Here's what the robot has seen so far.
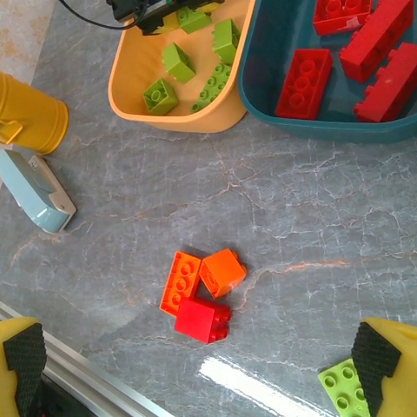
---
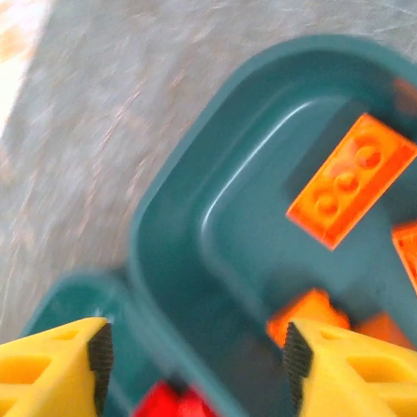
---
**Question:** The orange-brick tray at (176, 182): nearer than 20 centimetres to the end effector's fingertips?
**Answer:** Yep

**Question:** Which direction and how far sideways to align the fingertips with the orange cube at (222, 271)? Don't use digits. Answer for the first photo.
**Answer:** Right by two centimetres

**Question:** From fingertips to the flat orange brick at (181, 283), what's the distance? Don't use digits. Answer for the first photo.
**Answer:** Twenty-six centimetres

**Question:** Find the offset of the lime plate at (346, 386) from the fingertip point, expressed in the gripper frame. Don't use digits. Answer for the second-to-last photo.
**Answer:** Right by eleven centimetres, then down by sixteen centimetres, then forward by ten centimetres

